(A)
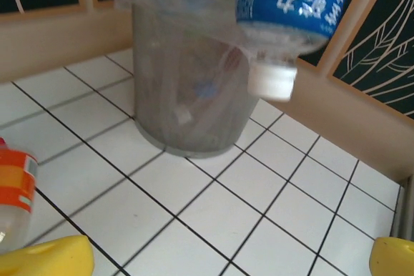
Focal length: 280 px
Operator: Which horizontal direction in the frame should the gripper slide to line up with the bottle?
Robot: right
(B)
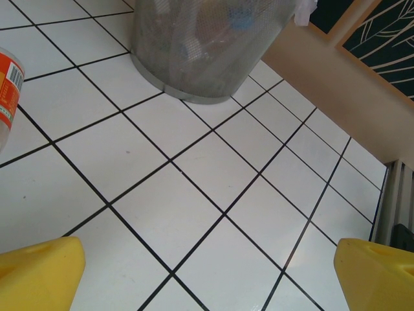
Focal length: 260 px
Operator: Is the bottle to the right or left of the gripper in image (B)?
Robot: left
